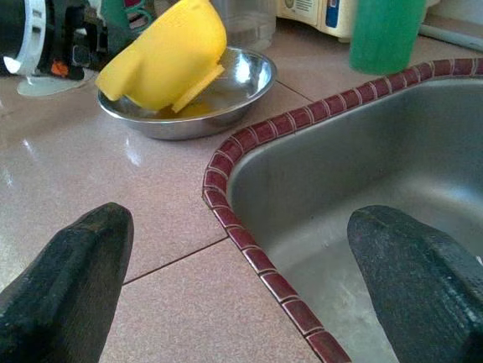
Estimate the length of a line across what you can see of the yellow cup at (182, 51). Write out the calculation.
Actual span ≈ 9.6 cm
Edge pixels: (131, 98), (219, 18)
Apparent span = sqrt((219 - 131)^2 + (98 - 18)^2) = 119 px
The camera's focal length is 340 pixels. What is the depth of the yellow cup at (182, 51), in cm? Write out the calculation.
Depth = focal length * actual span / apparent span = 340 * 9.6 / 119 = 27.4 cm
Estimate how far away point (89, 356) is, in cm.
6.9
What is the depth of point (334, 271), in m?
0.35
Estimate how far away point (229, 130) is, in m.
0.29
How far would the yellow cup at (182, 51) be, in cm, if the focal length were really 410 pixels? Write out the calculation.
Depth = focal length * actual span / apparent span = 410 * 9.6 / 119 = 33.1 cm
